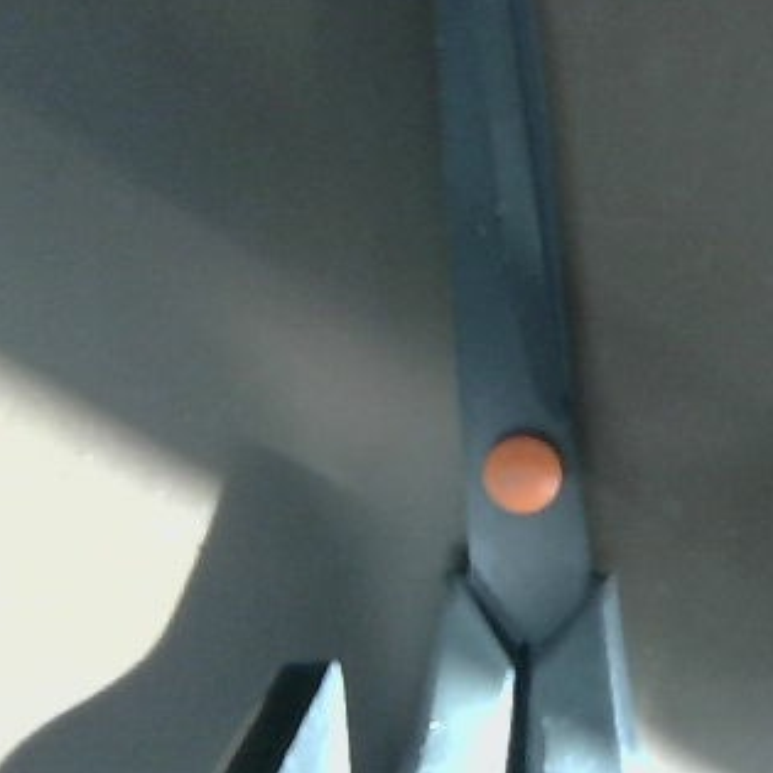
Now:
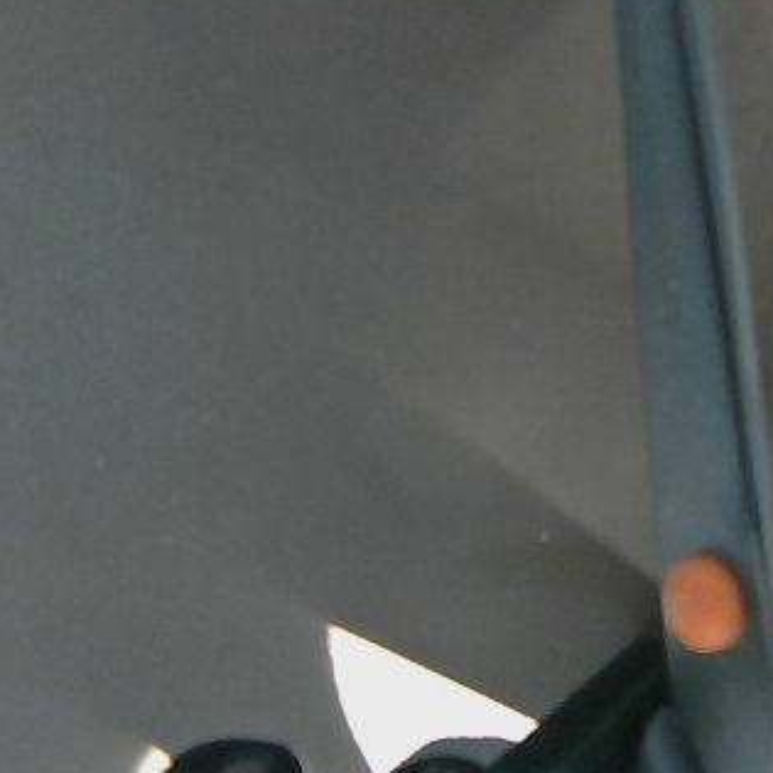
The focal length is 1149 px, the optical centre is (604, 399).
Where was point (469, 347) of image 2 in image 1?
[433, 356]
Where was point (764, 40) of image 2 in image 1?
[704, 85]
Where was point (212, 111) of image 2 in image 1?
[201, 136]
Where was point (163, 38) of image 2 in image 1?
[157, 68]
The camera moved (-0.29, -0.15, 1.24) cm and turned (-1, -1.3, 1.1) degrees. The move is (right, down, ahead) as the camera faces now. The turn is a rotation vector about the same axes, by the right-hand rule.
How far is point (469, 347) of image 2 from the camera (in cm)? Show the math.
Same point in image 1: (433, 356)
Lens distortion: small
Corrected for the turn = (433, 356) rotated by (1, 1.3, -1.1) degrees = (458, 339)
Disparity in x = 458 - 469 = -11 px
Pixels from centre = 458 - 604 = -146 px
Depth = (focal length * move right - pixels from centre * move ahead) / disparity = (1149 * (-0.29) - (-146) * 1.24) / (-11) = (-333.21 - (-181.04)) / (-11) = -152.17 / (-11) = 13.8 cm
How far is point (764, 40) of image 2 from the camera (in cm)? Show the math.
Same point in image 1: (704, 85)
Lens distortion: small
Corrected for the turn = (704, 85) rotated by (1, 1.3, -1.1) degrees = (725, 60)
Disparity in x = 725 - 764 = -39 px
Pixels from centre = 725 - 604 = 121 px
Depth = (focal length * move right - pixels from centre * move ahead) / disparity = (1149 * (-0.29) - 121 * 1.24) / (-39) = (-333.21 - 150.04) / (-39) = -483.25 / (-39) = 12.4 cm
